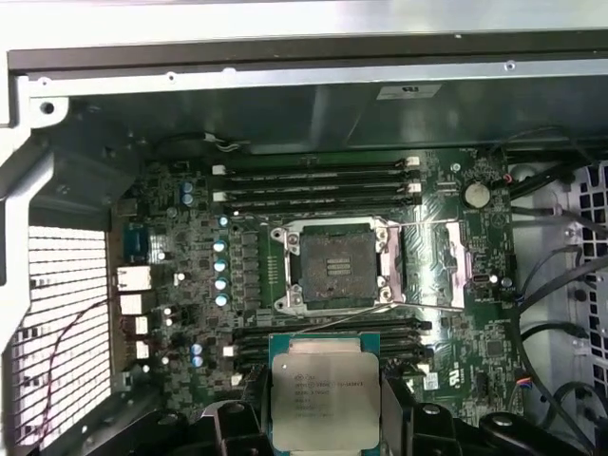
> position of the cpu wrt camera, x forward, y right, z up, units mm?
(149, 9, -67)
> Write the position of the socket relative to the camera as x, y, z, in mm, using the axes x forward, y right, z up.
(296, 24, -28)
